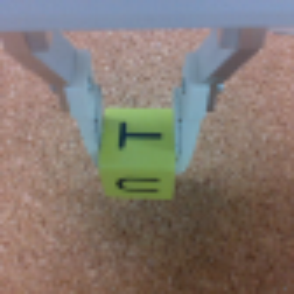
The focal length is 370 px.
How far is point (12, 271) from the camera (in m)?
0.210
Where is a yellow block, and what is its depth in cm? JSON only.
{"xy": [138, 155], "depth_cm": 18.4}
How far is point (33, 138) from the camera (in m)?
0.260
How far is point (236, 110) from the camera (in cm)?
26.4
